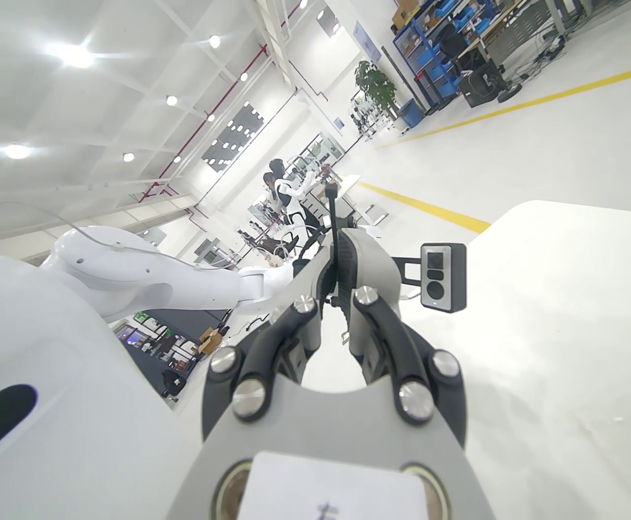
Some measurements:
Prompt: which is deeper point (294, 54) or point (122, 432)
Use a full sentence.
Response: Of point (294, 54) and point (122, 432), the one farther from the camera is point (294, 54).

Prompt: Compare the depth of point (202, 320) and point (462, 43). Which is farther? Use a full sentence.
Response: Seen from the camera, of point (202, 320) and point (462, 43) the further one is point (202, 320).

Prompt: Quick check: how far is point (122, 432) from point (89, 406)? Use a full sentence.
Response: A straight line from point (122, 432) to point (89, 406) would be 1.4 inches long.

